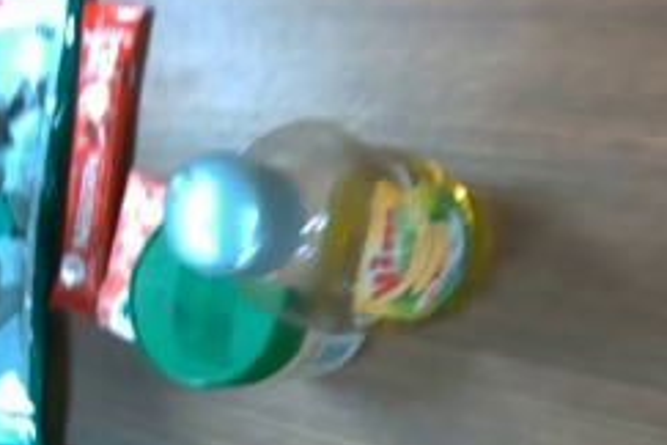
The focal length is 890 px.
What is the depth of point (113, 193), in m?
0.435
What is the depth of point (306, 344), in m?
0.328
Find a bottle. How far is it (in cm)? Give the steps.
Position in the image: (338, 226)
Opposite edges: (290, 315), (356, 141)
Size in pixels = √((356 - 290)² + (315 - 141)²) = 186 px
True size ≈ 5.6 cm
Depth = focal length × true size / size in pixels = 890 × 5.6 / 186 = 26.8 cm
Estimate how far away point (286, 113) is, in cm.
40.1
